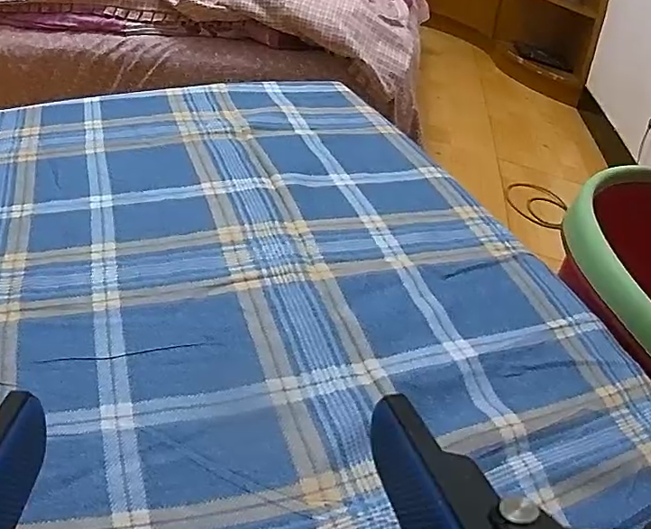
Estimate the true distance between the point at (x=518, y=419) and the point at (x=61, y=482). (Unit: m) 0.184
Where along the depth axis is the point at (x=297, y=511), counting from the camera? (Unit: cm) 18.0
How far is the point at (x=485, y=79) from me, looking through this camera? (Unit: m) 2.356
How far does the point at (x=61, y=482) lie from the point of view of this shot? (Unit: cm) 16.9
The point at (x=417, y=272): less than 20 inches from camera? Yep.
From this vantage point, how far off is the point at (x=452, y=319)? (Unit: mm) 270
